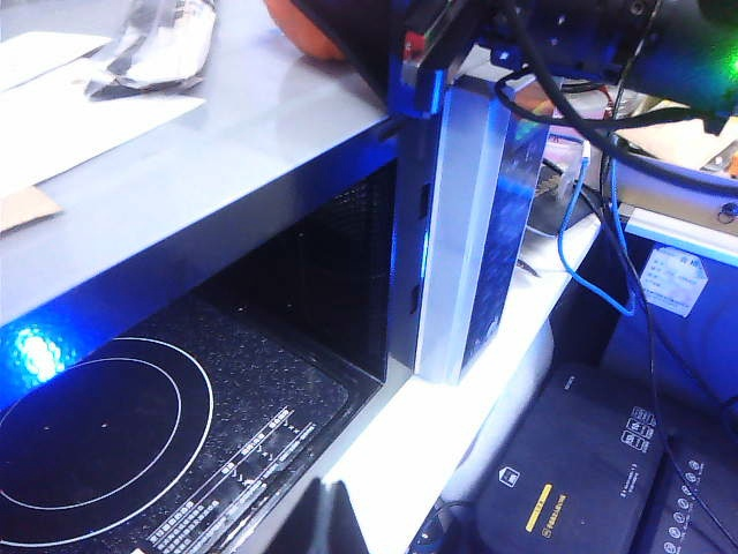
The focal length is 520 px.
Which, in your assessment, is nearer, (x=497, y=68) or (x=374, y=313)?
(x=497, y=68)

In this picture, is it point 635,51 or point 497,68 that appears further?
point 497,68

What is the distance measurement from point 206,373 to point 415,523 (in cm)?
18.0

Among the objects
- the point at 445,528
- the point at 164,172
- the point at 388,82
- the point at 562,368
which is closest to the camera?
the point at 164,172

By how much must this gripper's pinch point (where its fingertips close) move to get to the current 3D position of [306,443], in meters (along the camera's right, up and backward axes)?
(-0.038, -0.071, -0.250)

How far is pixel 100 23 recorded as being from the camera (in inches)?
12.14

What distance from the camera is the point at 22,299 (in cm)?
13.2

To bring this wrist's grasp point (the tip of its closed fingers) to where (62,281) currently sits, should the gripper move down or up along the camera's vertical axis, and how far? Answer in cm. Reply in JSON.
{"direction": "up", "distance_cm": 3.7}

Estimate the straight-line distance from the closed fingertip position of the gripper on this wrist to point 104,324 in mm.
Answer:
94

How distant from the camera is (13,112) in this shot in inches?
8.18

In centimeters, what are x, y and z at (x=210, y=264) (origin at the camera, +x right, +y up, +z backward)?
(-5.7, 0.5, -17.8)

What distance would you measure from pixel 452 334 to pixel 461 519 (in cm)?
36.9

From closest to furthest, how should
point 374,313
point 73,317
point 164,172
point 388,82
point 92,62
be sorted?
point 73,317
point 164,172
point 388,82
point 92,62
point 374,313

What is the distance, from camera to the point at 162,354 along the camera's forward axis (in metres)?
0.396

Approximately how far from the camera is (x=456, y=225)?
1.042ft

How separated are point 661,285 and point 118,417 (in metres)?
0.637

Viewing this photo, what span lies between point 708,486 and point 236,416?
2.003 ft

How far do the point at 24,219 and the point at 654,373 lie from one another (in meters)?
0.769

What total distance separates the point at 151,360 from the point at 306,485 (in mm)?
151

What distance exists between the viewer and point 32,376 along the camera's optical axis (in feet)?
0.459

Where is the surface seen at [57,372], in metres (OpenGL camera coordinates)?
(-0.090, -0.026, -0.148)

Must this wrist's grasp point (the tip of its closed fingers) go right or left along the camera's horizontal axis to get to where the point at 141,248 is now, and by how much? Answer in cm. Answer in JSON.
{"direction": "left", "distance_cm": 5.9}

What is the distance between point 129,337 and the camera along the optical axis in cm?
40.7

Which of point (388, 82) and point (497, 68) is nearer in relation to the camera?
point (388, 82)

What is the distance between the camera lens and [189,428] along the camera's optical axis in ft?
1.145

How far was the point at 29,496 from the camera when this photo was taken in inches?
12.23

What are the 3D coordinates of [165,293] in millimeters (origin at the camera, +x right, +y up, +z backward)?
(-68, -5, -167)
